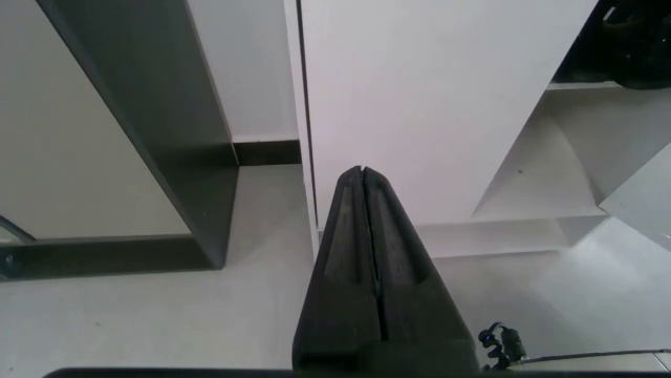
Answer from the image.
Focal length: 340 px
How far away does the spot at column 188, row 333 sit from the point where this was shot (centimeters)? 53.2 cm
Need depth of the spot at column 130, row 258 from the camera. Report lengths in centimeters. 57.1 cm
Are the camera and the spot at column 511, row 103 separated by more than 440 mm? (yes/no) no
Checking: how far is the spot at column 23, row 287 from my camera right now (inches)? 22.5 in
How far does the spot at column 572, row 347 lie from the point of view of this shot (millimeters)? 530 mm
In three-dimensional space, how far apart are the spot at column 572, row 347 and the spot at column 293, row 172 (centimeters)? 56.5 cm
